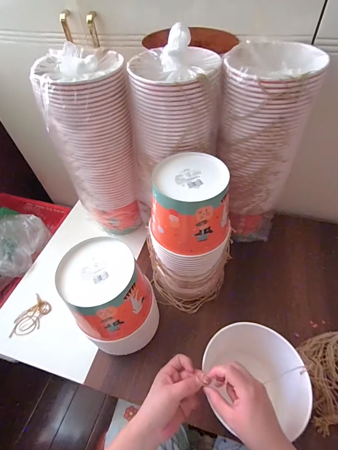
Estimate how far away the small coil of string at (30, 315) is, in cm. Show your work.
Edges: (41, 298), (9, 338)
Actual size ~ 12.3 cm
Size in pixels = sqrt((41 - 9)**2 + (338 - 298)**2) = 51 px
Focal length ~ 250 px
Distance = focal length * actual size / size in pixels = 250 * 12.3 / 51 = 60.3 cm
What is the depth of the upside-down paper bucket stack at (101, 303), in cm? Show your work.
Edges: (77, 244), (140, 349)
Actual size ~ 24.7 cm
Size in pixels = sqrt((140 - 77)**2 + (349 - 244)**2) = 122 px
Distance = focal length * actual size / size in pixels = 250 * 24.7 / 122 = 50.6 cm
